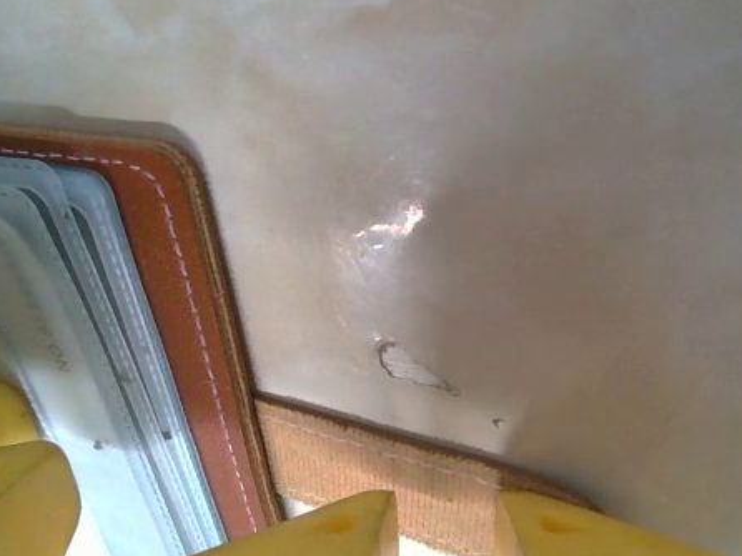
Gripper aimed at the wallet seen at 187,300, within 3 centimeters?
Nope
How far must the end effector move forward until its tips are level with the wallet seen at 187,300?
Approximately 1.2 centimeters
